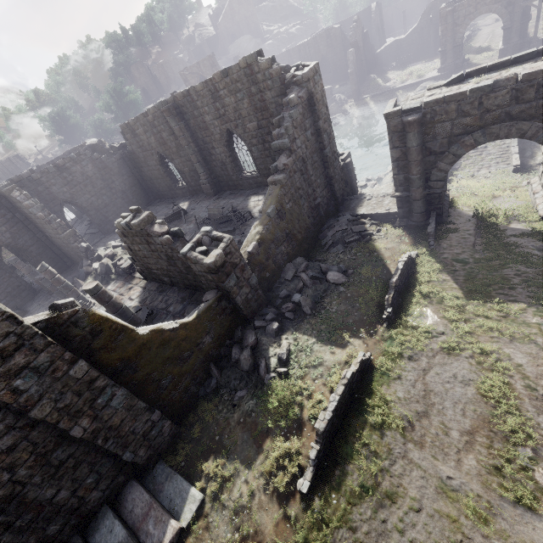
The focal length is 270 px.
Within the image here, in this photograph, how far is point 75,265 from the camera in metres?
22.2

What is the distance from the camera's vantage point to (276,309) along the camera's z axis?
37.7 feet

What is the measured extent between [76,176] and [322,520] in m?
27.4

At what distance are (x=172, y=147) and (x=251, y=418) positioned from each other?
2015cm

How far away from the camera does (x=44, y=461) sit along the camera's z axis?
634 centimetres

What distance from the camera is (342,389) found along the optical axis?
7215mm

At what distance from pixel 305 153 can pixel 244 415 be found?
1194cm

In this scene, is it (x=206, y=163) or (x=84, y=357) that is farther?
(x=206, y=163)

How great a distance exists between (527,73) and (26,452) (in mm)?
17407

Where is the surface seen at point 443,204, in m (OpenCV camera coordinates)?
(8.57, -3.37, 13.55)

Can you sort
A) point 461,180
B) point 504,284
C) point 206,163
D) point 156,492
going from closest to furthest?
point 156,492, point 504,284, point 461,180, point 206,163

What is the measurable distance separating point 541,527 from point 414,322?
4.96m

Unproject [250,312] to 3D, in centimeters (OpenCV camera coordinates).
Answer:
(-84, 166, 1098)

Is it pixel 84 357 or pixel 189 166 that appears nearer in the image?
pixel 84 357

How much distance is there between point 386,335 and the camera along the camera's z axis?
29.5 ft

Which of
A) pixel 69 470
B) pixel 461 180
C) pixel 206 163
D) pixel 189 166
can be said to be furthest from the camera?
pixel 189 166

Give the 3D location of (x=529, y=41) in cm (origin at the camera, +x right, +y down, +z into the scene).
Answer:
(2693, -2401, 2830)

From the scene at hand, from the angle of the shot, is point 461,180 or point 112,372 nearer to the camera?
point 112,372

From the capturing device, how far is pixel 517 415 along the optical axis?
20.0ft

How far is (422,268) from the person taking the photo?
10.8 m

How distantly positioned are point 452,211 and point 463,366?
9.37m

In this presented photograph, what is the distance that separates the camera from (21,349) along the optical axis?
560cm

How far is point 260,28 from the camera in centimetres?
7219
